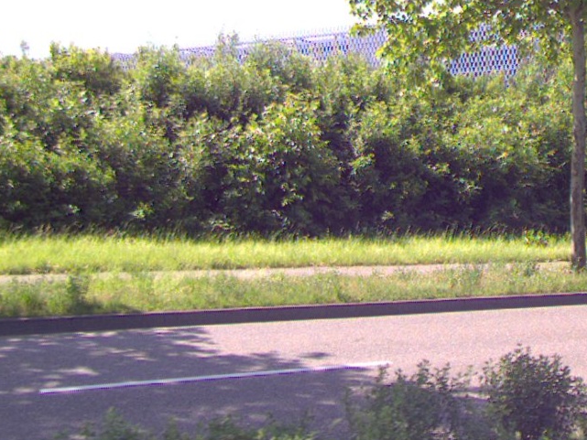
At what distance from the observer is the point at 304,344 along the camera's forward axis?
28.2 ft

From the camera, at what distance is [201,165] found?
24.5 metres

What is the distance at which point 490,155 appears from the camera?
1093 inches

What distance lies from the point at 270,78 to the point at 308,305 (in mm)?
18539

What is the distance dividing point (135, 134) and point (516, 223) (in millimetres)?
11555

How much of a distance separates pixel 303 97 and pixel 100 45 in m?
7.75

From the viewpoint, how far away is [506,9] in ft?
56.3

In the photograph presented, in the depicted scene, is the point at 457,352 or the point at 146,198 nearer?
the point at 457,352

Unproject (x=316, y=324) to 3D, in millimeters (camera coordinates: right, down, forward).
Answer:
(266, 1095, 9948)

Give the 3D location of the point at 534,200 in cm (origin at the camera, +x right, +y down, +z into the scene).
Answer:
(744, -55, 2718)

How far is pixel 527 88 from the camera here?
3465cm

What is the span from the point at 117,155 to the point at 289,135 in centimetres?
451

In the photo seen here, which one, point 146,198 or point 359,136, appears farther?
point 359,136

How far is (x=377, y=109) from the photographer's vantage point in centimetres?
2796

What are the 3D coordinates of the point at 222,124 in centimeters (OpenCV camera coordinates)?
(-196, -259, 2574)

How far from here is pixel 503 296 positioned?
12166 millimetres

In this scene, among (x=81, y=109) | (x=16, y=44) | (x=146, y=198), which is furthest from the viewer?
(x=16, y=44)

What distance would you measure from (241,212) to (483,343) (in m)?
15.8

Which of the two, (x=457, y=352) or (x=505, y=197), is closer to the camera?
(x=457, y=352)

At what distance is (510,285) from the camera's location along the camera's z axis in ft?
40.9

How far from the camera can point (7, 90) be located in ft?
89.0

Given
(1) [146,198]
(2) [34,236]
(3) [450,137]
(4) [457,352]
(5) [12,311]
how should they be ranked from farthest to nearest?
(3) [450,137] → (1) [146,198] → (2) [34,236] → (5) [12,311] → (4) [457,352]

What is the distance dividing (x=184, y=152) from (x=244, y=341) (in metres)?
16.2
